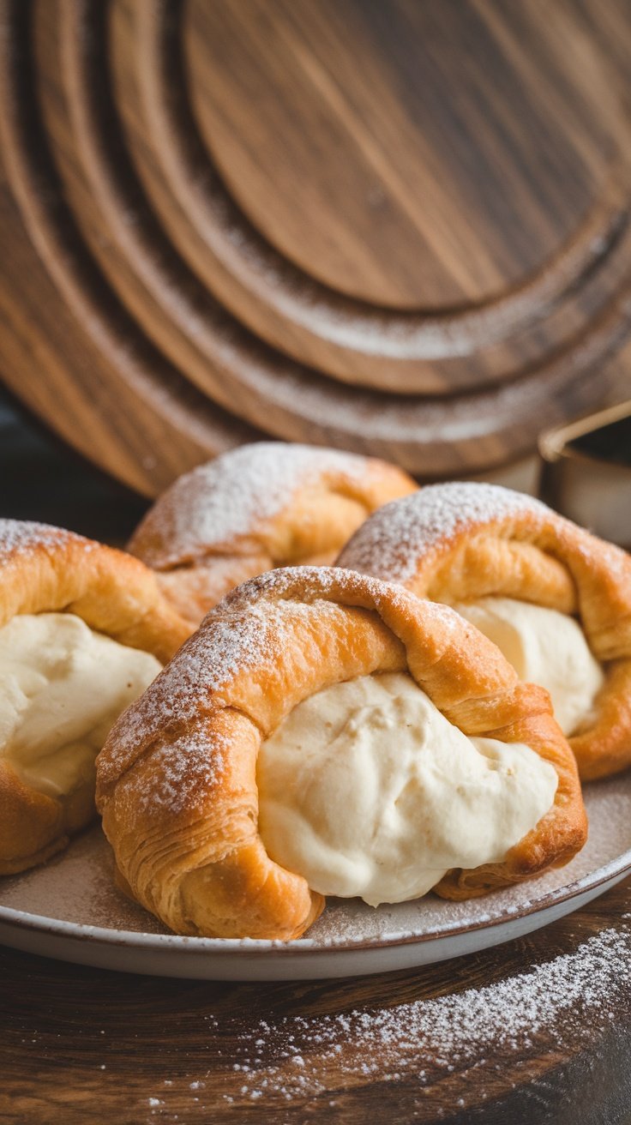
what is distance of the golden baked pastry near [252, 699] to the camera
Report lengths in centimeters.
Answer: Roughly 33.0 cm from the viewpoint.
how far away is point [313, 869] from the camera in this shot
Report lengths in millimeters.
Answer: 323 mm or so.
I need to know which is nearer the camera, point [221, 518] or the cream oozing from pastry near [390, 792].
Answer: The cream oozing from pastry near [390, 792] is closer to the camera.
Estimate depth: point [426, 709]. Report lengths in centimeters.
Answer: Roughly 34.0 cm from the viewpoint.
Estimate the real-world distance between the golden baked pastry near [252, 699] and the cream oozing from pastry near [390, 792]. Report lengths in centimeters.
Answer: About 3.4 cm.
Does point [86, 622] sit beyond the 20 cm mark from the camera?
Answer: yes
